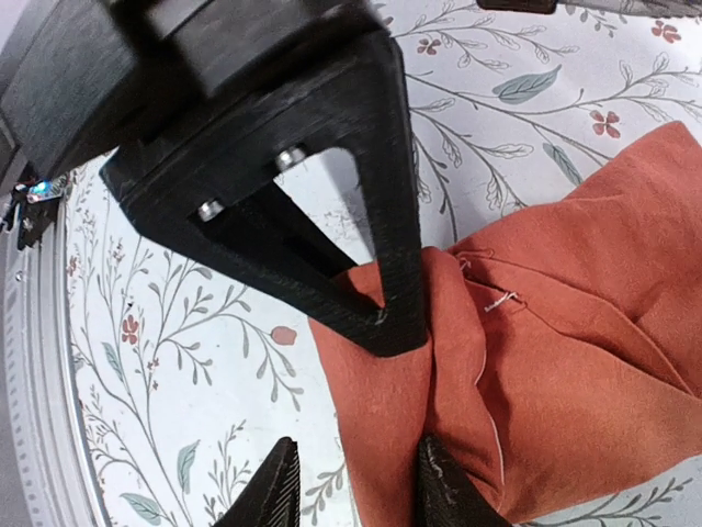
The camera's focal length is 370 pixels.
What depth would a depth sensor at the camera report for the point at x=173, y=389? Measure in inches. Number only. 5.9
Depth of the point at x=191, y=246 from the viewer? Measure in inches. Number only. 3.0
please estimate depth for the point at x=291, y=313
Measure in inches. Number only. 5.5
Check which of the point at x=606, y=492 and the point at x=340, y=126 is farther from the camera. point at x=606, y=492
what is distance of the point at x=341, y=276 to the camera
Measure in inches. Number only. 4.0
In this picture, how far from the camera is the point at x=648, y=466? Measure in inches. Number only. 2.8
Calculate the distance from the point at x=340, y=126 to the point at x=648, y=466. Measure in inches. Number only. 4.7
